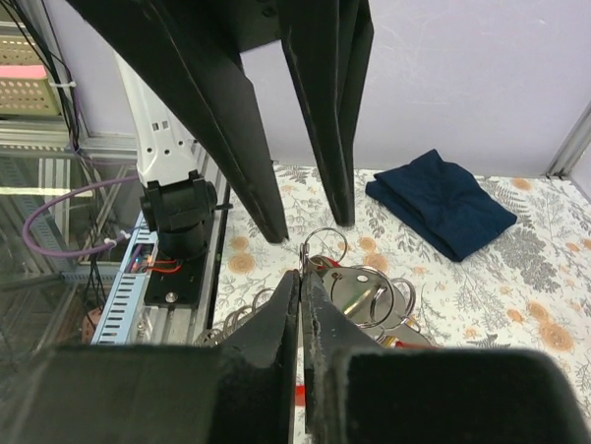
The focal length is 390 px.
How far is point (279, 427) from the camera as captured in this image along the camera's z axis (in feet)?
0.195

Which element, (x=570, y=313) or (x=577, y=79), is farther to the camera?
(x=577, y=79)

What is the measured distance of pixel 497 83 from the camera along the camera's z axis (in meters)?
0.721

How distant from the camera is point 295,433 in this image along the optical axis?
0.083m

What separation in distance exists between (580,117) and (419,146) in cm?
32.9

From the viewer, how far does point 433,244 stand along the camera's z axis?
61.8 centimetres

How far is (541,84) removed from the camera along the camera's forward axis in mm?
722

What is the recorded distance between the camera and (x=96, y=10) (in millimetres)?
94

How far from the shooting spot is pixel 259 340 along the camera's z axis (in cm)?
8.2

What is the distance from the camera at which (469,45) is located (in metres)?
0.673

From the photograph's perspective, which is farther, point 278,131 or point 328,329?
point 278,131

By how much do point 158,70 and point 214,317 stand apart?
0.433m

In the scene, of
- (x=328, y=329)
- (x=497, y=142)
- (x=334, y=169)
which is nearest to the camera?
(x=328, y=329)

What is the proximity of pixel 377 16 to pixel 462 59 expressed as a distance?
0.591 ft

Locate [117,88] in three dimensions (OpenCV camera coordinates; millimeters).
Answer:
(-325, -244, 710)

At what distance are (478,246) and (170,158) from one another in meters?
0.479

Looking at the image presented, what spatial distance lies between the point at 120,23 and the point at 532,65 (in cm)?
80.6

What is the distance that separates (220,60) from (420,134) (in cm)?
73.7

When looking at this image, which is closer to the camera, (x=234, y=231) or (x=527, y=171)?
(x=234, y=231)

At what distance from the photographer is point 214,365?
0.033m

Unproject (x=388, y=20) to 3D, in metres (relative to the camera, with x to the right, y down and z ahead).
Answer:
(0.156, -0.338, 0.644)

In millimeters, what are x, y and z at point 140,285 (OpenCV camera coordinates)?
(-211, 86, 525)

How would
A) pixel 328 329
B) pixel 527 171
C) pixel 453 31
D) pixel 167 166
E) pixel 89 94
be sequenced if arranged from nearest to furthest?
1. pixel 328 329
2. pixel 167 166
3. pixel 453 31
4. pixel 89 94
5. pixel 527 171
